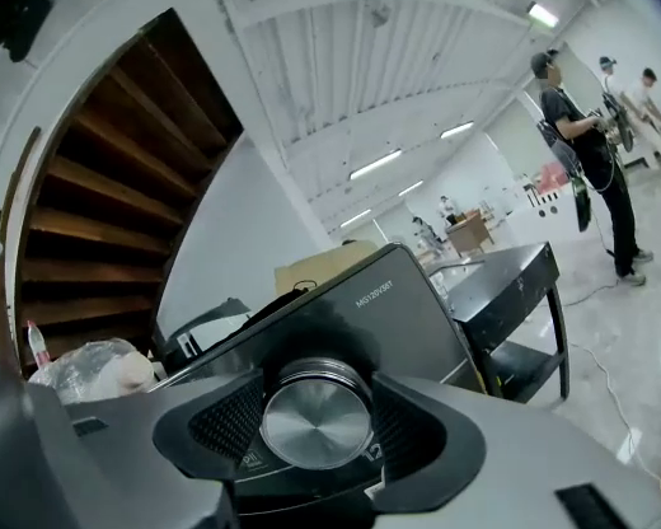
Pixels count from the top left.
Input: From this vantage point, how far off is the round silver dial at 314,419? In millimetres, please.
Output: roughly 75 mm
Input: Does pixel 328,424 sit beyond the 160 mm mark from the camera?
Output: no
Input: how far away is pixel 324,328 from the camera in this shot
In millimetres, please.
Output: roughly 102 mm
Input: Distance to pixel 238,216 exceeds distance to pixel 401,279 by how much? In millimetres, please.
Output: roughly 1430 mm
